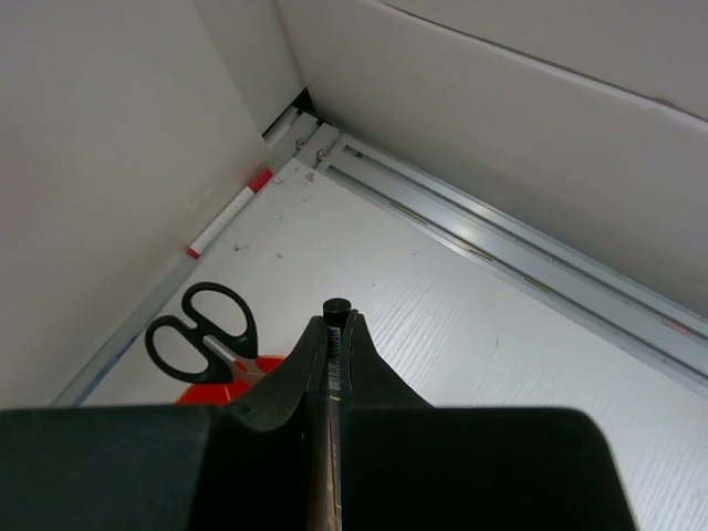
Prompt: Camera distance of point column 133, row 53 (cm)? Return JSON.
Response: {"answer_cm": 29.8}

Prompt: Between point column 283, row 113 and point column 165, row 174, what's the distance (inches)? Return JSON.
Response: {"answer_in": 6.7}

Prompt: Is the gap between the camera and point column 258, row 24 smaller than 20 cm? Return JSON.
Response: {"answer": false}

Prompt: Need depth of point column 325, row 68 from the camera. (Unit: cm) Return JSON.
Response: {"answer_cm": 43.0}

